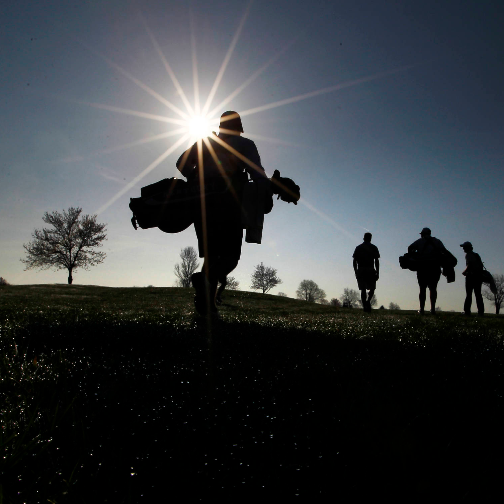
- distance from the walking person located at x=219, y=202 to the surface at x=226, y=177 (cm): 21
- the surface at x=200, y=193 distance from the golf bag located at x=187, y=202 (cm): 15
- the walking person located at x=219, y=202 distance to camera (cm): 363
